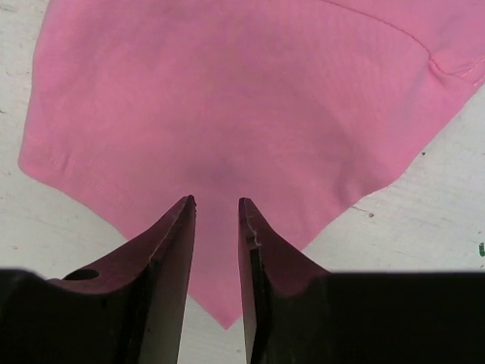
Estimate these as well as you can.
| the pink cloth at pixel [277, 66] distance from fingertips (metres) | 0.078 |
